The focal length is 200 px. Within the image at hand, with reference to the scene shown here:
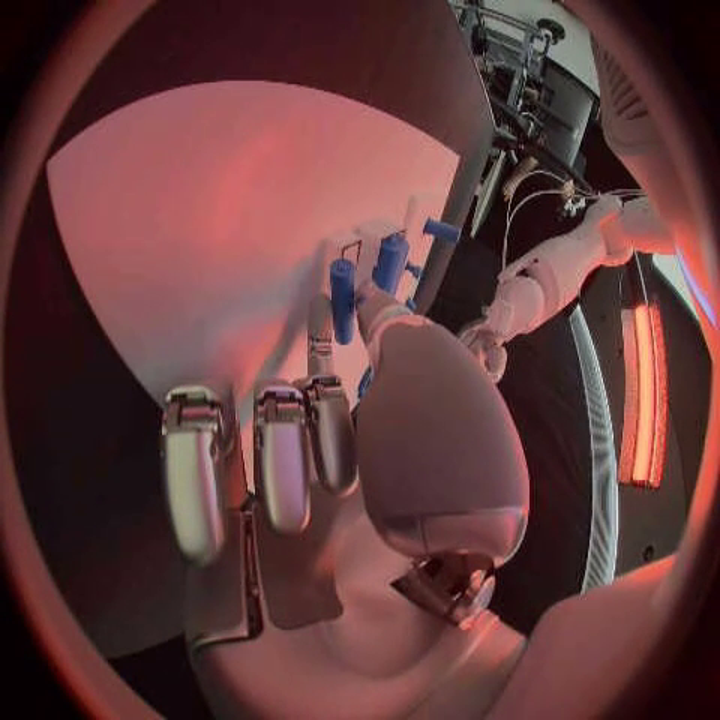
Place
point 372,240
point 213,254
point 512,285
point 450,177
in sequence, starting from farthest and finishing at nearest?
point 512,285 → point 450,177 → point 372,240 → point 213,254

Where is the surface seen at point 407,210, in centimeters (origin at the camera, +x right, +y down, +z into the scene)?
(5.2, -12.0, 17.9)

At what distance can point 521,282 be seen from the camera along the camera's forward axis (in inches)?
12.14

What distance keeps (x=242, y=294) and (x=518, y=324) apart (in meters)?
0.442

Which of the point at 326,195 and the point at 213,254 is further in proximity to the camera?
the point at 326,195

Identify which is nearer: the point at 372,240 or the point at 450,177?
the point at 372,240

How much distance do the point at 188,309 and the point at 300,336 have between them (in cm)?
8.1

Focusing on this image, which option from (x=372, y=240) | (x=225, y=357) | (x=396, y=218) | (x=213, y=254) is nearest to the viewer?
(x=213, y=254)

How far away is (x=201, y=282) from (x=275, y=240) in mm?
38

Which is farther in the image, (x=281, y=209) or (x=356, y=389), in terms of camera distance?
(x=356, y=389)

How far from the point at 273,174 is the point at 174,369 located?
0.081 m

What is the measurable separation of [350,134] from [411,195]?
0.109 m

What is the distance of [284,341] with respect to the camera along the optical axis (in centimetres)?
12.7

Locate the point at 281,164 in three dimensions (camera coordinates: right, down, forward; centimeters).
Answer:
(-3.2, -6.7, 6.9)

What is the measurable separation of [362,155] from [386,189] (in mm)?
41

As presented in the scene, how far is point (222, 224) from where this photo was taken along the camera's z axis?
0.205 ft

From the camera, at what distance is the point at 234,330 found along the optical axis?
90 mm

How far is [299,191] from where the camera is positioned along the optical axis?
8.3cm

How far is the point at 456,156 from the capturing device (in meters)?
0.222

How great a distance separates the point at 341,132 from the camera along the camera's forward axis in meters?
0.081

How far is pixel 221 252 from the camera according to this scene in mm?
68

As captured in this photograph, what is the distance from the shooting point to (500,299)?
338 millimetres

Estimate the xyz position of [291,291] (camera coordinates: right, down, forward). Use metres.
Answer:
(-0.037, -0.032, 0.112)
